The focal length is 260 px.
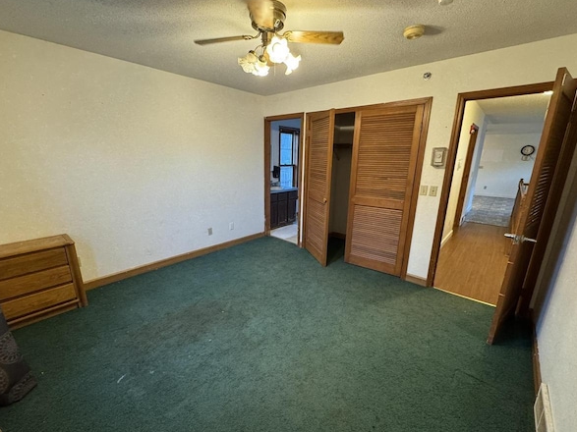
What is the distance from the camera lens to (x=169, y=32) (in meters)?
1.99

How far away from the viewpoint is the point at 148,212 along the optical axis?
3066 mm

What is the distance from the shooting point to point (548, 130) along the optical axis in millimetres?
1621

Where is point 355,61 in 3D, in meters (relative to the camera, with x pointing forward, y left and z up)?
(2.55, -0.64, 1.49)

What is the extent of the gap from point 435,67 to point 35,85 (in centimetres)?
363

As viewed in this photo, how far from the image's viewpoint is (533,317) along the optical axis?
7.45 feet

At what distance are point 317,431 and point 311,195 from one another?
284 cm

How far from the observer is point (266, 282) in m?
2.94

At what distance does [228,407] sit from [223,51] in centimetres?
274

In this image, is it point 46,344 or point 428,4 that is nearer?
point 428,4

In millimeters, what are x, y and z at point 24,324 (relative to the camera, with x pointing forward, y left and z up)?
(2073, 2203, -907)

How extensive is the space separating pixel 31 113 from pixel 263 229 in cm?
319

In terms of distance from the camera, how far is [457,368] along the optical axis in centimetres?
178

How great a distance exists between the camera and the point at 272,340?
202cm

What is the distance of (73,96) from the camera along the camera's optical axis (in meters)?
2.37

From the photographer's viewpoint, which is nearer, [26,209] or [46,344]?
[46,344]

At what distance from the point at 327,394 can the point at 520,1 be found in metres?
2.58

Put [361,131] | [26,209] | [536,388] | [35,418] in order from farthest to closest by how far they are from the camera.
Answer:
1. [361,131]
2. [26,209]
3. [536,388]
4. [35,418]

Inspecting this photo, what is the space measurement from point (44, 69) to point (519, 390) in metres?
4.29

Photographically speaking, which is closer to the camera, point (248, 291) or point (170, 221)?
point (248, 291)

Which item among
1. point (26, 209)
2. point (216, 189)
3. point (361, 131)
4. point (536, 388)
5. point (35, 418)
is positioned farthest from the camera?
point (216, 189)

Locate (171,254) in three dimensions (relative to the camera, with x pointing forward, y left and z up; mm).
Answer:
(3364, 1553, -520)

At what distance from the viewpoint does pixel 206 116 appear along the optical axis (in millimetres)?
3438
